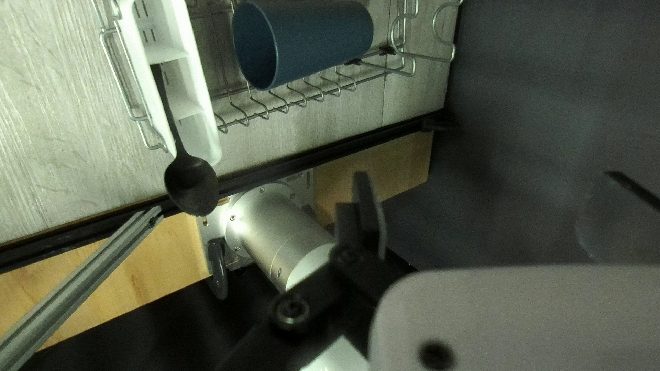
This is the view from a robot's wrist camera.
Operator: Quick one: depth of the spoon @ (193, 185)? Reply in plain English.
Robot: Roughly 29.7 cm from the viewpoint.
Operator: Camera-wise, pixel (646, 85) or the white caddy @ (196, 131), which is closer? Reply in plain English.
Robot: The white caddy @ (196, 131), by the look of it.
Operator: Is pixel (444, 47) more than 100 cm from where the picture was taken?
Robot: No.
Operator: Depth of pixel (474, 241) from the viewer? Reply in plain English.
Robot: Around 76.8 cm.
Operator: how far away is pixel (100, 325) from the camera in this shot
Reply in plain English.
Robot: About 77.8 cm.
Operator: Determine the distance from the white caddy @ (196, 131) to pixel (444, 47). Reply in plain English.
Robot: The distance is about 46.9 cm.
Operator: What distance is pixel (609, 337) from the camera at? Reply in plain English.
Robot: The camera is 6.9 cm from pixel (609, 337).
